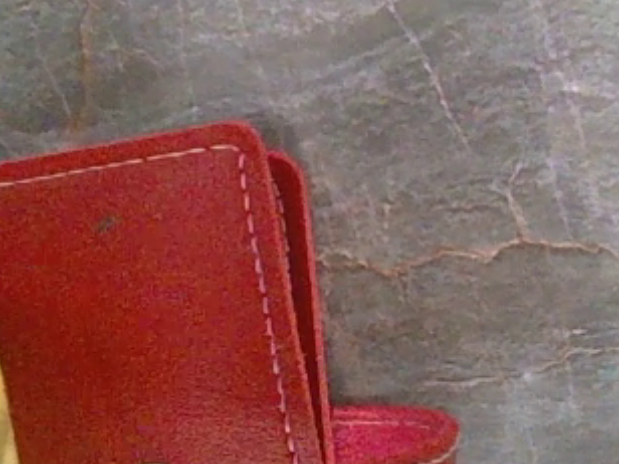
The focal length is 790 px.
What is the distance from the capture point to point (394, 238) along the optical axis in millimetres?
118

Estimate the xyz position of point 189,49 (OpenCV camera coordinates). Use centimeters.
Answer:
(-1.8, -2.7, 11.7)

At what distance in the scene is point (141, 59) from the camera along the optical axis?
118 millimetres

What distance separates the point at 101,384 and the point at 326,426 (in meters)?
0.035

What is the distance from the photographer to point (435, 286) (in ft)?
0.388

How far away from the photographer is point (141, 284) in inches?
4.47

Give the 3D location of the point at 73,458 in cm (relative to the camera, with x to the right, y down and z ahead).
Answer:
(-3.6, 3.4, 12.0)

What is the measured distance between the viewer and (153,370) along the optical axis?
116 mm

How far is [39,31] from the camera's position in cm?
12.0

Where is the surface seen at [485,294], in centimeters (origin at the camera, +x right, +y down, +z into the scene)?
(2.6, 0.9, 11.7)

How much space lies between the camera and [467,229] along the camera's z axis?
11.6 cm

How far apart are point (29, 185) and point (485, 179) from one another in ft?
0.216

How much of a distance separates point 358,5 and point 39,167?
0.051m

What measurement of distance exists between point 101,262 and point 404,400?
0.051 m

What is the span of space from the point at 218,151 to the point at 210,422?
4.0cm

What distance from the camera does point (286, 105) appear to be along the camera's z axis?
11.6 centimetres

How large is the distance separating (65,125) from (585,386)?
0.089 metres

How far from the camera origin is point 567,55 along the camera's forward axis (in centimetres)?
10.8
